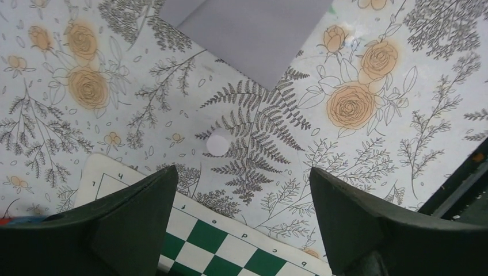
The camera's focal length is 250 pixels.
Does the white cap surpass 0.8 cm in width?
Yes.
